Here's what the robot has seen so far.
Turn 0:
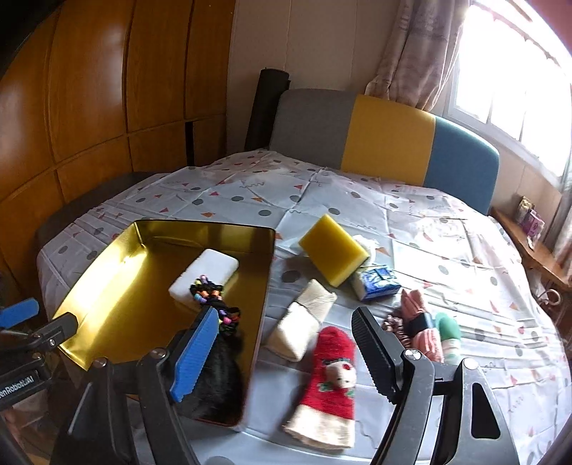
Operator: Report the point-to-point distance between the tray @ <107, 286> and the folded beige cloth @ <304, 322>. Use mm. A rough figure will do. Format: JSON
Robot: {"answer_mm": 315}
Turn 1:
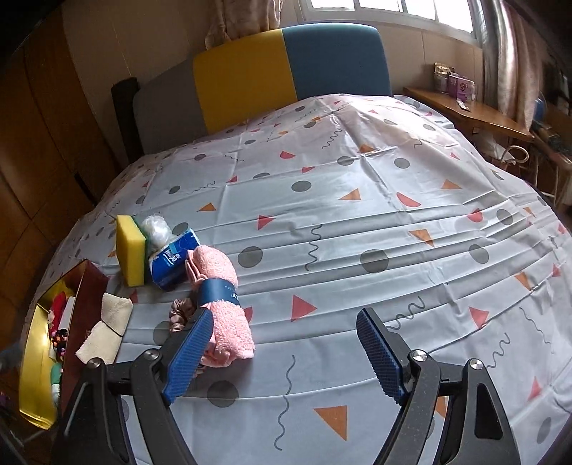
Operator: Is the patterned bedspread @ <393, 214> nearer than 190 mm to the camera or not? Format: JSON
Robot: {"answer": false}
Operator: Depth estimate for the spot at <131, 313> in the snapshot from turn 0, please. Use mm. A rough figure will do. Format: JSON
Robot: {"answer_mm": 245}
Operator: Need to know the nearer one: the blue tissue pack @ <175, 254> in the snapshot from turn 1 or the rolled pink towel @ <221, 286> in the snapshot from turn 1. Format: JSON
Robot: {"answer": "rolled pink towel"}
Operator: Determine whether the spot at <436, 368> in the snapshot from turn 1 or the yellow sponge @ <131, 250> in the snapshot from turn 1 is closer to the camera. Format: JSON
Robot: {"answer": "spot at <436, 368> in the snapshot from turn 1"}
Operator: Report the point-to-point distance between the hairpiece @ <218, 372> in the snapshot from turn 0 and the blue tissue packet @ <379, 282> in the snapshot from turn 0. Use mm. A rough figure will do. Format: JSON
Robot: {"answer_mm": 247}
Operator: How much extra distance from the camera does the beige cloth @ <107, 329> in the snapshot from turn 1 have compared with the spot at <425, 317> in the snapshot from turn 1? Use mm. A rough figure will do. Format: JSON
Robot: {"answer_mm": 25}
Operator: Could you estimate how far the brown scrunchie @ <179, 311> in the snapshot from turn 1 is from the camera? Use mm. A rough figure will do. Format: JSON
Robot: {"answer_mm": 204}
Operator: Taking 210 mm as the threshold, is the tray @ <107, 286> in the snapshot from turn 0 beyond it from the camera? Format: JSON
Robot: {"answer": true}
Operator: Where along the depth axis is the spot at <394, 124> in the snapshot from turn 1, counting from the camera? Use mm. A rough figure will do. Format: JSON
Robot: {"answer_mm": 342}
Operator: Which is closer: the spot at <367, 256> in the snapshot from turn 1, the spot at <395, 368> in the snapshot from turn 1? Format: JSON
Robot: {"answer": "spot at <395, 368> in the snapshot from turn 1"}
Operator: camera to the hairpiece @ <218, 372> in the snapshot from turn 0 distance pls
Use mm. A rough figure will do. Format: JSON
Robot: {"answer_mm": 161}
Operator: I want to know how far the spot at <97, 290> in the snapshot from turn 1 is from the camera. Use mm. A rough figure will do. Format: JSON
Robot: {"answer_mm": 247}
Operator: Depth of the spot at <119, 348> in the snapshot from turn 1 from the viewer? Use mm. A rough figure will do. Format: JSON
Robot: {"answer_mm": 194}
